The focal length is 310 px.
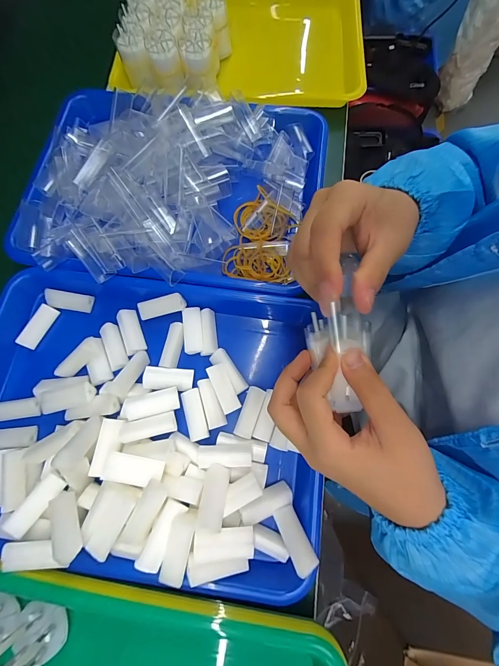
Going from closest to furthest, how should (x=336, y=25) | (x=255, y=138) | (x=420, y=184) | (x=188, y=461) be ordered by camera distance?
(x=420, y=184), (x=188, y=461), (x=255, y=138), (x=336, y=25)

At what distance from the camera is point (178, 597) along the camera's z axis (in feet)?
0.804

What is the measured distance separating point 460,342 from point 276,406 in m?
0.178

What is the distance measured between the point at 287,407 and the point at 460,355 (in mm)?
165

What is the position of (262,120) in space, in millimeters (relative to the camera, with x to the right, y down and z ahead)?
(16, -265, 378)

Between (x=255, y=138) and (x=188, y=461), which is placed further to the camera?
(x=255, y=138)

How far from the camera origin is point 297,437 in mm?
224

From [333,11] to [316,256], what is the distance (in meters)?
0.541

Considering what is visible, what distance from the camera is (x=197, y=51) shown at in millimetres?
361

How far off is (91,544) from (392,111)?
40.57 inches

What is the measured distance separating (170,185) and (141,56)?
18.6 centimetres

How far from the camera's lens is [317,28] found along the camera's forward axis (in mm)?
479

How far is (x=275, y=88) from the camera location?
60.9 centimetres

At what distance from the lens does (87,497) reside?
0.878 ft

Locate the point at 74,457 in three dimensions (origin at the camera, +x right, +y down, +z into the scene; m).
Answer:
(-0.136, 0.096, 0.254)

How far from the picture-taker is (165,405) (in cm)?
29.0

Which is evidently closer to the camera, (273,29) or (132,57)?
(132,57)

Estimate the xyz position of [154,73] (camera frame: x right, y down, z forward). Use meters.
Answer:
(-0.120, -0.331, 0.386)

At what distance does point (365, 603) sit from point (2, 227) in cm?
173.0

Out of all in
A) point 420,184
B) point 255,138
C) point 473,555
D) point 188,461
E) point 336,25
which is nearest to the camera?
point 473,555

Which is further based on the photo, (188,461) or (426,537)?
(188,461)

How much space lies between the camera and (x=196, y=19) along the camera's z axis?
1.217 ft

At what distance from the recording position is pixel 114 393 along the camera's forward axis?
11.60 inches
